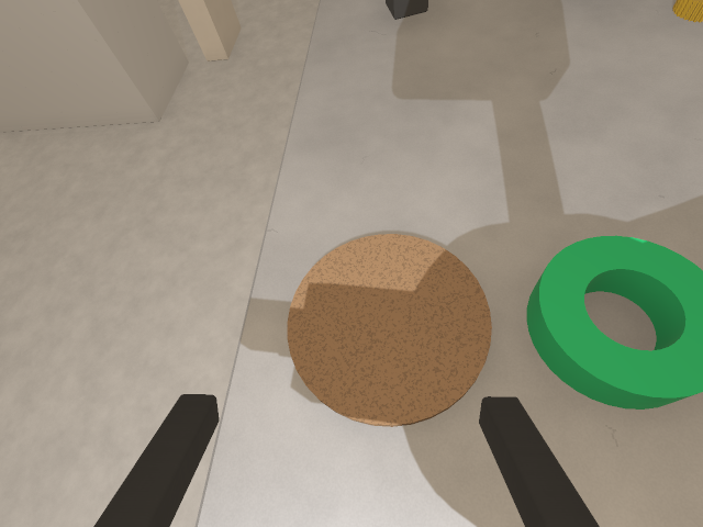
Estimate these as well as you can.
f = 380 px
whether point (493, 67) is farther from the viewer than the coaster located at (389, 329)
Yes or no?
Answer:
yes
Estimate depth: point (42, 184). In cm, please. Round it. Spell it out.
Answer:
one hundred thirty-four centimetres
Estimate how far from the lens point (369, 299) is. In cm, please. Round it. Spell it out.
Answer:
seventeen centimetres
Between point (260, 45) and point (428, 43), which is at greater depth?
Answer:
point (260, 45)
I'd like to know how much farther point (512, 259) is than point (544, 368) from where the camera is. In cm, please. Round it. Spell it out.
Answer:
three centimetres
